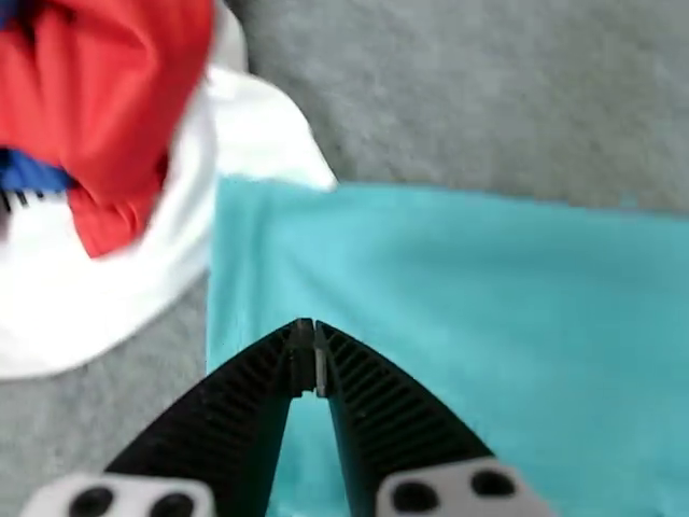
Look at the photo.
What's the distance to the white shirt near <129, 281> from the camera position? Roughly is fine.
19 centimetres, roughly.
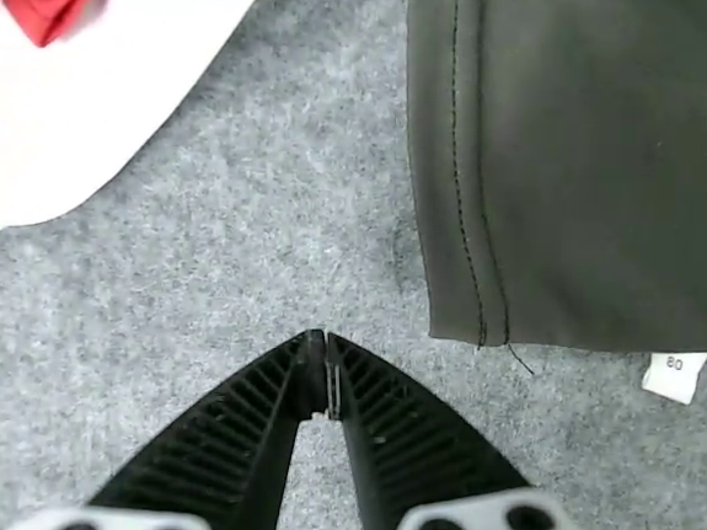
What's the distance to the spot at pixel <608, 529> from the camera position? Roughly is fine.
18 centimetres, roughly.
